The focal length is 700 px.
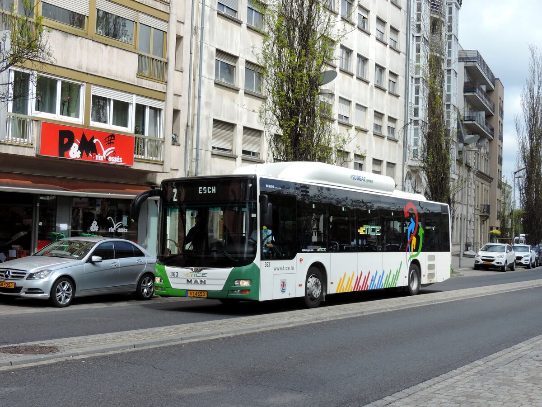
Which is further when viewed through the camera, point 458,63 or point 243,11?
point 458,63

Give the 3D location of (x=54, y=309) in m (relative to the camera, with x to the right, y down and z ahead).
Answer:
(-4.37, 2.15, 14.13)

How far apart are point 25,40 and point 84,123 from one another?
8.48 meters

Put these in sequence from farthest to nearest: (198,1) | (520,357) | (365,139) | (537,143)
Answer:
(537,143), (365,139), (198,1), (520,357)

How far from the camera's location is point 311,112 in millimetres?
23688

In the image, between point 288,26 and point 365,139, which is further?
point 365,139

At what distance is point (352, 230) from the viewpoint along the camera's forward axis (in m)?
17.0

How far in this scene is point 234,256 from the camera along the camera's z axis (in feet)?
44.9

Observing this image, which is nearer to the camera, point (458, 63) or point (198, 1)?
point (198, 1)

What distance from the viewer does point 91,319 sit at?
489 inches

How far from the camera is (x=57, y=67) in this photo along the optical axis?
2217cm

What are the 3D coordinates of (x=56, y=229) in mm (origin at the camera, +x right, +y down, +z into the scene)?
(-7119, 848, 23234)

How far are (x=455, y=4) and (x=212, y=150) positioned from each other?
46154 millimetres

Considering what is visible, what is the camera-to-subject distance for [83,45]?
2309cm

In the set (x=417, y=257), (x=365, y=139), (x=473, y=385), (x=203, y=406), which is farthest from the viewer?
(x=365, y=139)

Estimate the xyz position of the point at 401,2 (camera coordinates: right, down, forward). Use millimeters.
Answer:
(9265, -14258, 49562)

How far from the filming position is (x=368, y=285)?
58.2 feet

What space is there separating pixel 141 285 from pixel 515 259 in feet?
117

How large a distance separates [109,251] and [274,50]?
1085 centimetres

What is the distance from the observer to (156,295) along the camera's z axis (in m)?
19.0

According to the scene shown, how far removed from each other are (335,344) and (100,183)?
50.2 ft

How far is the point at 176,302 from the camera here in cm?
1684

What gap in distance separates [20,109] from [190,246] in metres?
9.92
